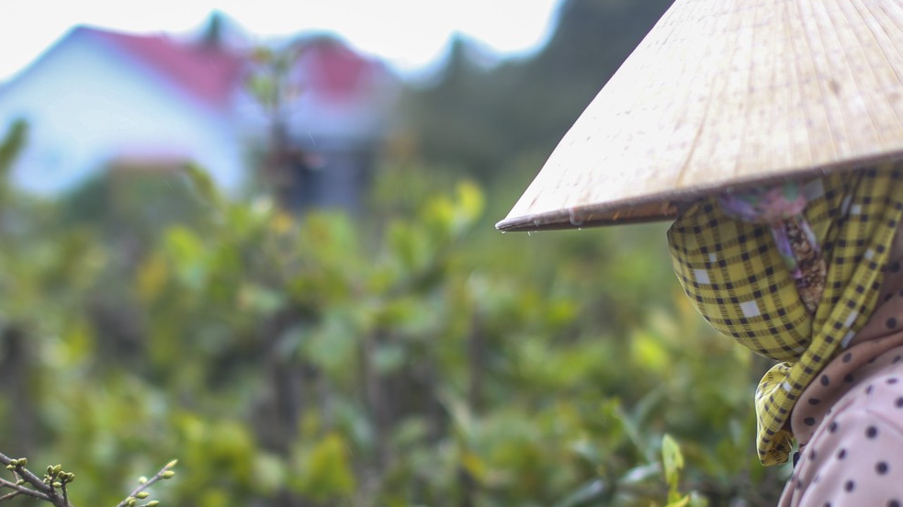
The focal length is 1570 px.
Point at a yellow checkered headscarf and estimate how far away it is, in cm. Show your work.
Position in the image: (793, 276)
Edges: (761, 456), (843, 172)
Apparent size = sqrt((843 - 761)^2 + (456 - 172)^2) = 296 px
Real size ≈ 18.7 cm
Depth = focal length * real size / apparent size = 1570 * 18.7 / 296 = 99.2 cm
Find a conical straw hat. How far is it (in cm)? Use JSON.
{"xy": [813, 80], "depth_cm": 97.1}
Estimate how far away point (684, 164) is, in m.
0.975
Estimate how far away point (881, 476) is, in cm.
89.1
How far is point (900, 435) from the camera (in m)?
0.892
